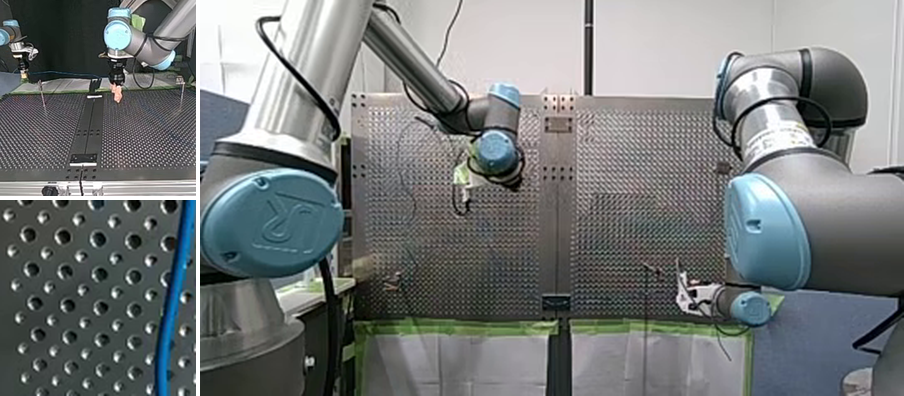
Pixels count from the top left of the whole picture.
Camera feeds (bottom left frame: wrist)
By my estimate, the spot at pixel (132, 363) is 13.8 inches from the camera.
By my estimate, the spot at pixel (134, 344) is 13.8 inches from the camera.
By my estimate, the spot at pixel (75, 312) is 13.7 inches from the camera.
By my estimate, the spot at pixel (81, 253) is 13.2 inches from the camera.
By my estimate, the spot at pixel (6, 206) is 12.9 inches from the camera.
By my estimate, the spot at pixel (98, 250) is 12.9 inches from the camera.
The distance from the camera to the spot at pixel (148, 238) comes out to 12.5 inches.
